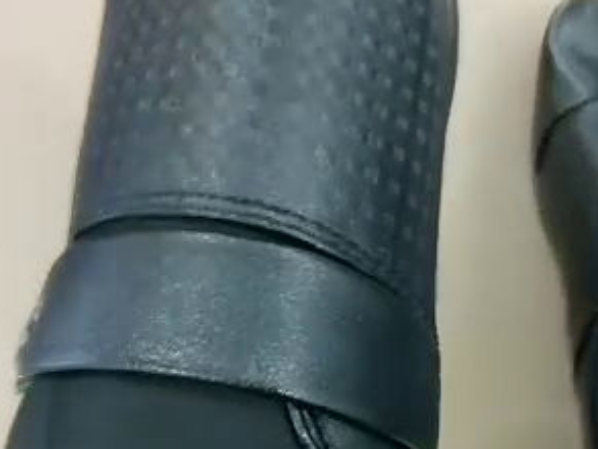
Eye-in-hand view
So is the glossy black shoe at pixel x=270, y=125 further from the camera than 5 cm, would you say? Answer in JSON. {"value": true}
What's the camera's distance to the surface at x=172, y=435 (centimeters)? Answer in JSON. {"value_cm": 9}
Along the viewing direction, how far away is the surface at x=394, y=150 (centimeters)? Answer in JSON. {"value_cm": 11}
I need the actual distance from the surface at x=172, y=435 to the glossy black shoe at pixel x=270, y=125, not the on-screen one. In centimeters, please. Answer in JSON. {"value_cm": 4}
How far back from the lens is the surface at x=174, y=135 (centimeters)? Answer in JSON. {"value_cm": 11}
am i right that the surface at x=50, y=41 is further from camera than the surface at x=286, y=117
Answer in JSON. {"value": true}
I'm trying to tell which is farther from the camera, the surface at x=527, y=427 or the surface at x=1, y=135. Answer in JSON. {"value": "surface at x=1, y=135"}
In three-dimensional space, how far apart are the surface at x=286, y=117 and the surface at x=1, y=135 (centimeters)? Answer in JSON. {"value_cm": 38}
